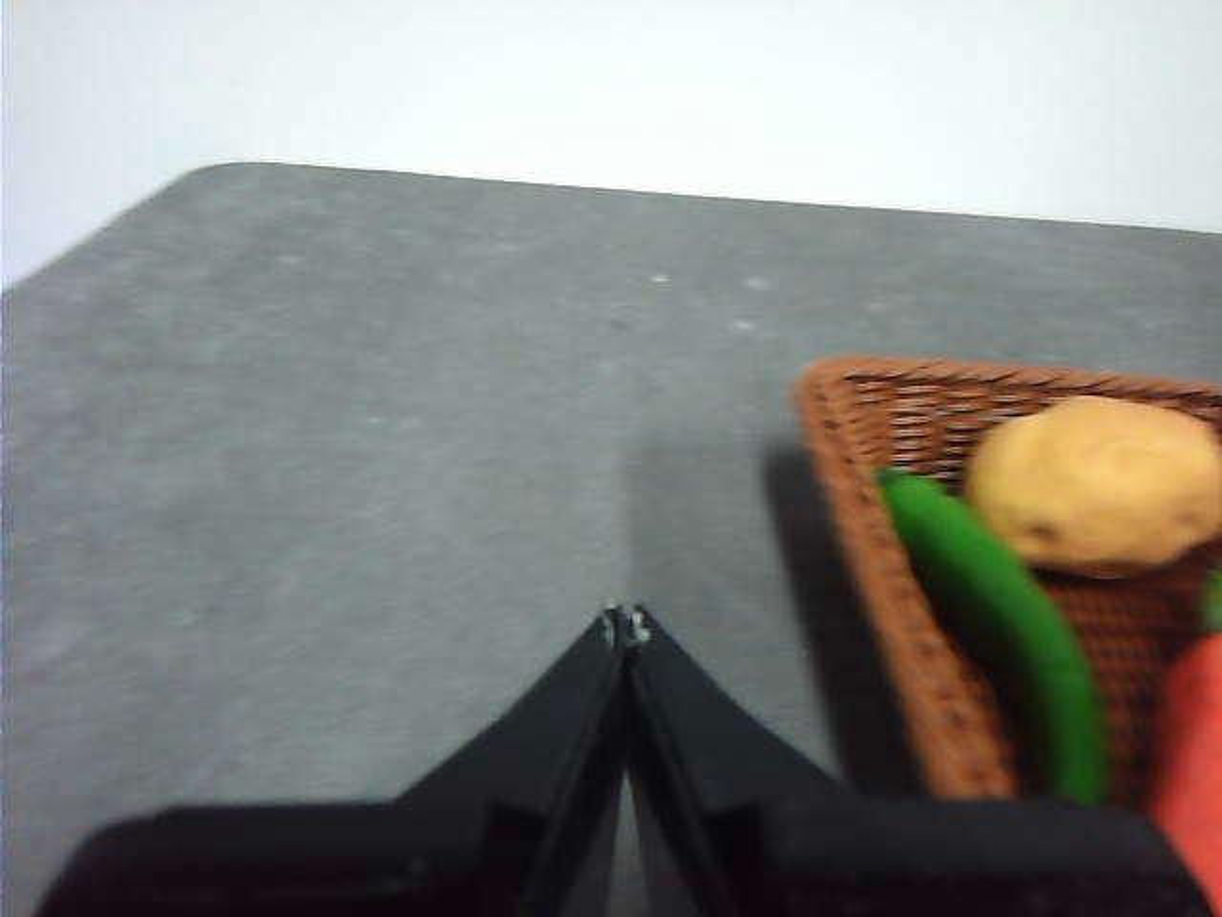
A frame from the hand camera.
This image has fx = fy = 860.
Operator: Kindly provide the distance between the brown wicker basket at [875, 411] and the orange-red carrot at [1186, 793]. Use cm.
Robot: 17.5 cm
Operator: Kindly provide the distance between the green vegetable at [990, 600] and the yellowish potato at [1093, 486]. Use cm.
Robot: 5.7 cm
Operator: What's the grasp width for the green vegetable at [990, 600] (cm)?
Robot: 3.1 cm
